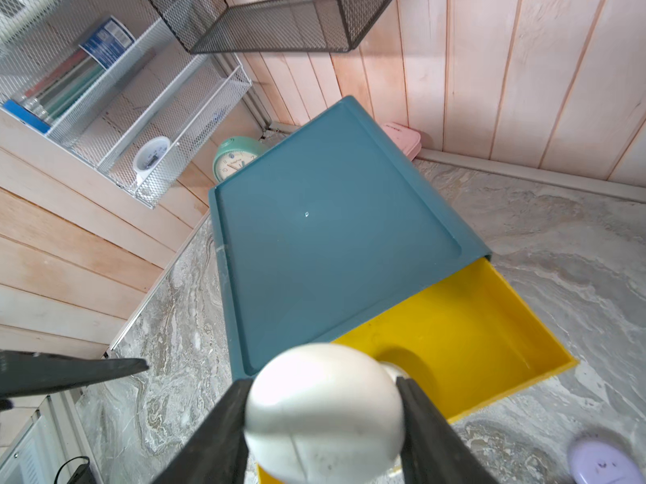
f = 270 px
**Question:** Can you measure the white case at 323,422 to the spot at pixel 460,38? Round it.
**Answer:** 0.45 metres.

**Question:** Can you measure the spot at pixel 609,59 to the spot at pixel 278,294? Round it.
**Answer:** 0.42 metres.

**Question:** Can you measure the spot at pixel 610,141 to the spot at pixel 441,153? Round it.
**Answer:** 0.21 metres.

**Question:** Can you measure the spot at pixel 597,157 to the spot at pixel 105,449? Round it.
**Answer:** 0.89 metres.

**Question:** How far away from the viewer does the spot at pixel 105,449 sit? Round it.
**Answer:** 0.48 metres.

